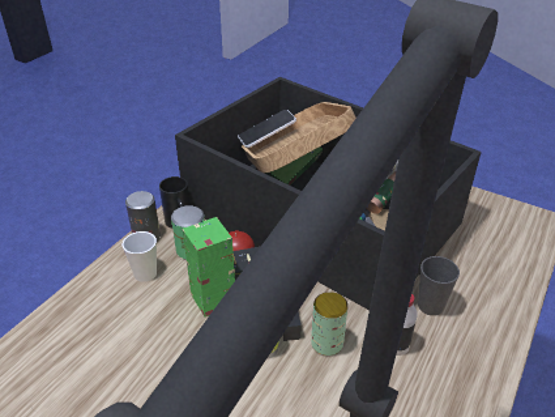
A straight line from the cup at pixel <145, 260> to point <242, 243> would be 0.21 m long.
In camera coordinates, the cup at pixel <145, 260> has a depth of 1.25 m.
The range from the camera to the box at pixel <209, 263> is 1.13 m.
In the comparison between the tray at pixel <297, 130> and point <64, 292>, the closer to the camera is point <64, 292>.
